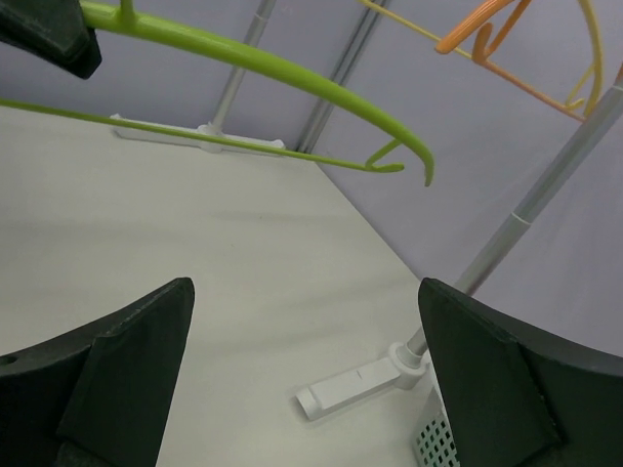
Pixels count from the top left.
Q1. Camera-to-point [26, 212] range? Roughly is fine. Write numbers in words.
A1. Forty-five centimetres

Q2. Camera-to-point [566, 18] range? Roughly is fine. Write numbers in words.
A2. Fifty-nine centimetres

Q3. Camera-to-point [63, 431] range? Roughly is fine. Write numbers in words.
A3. Seven centimetres

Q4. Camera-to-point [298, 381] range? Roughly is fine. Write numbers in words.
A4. Forty-five centimetres

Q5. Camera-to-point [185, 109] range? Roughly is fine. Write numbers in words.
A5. Seventy-nine centimetres

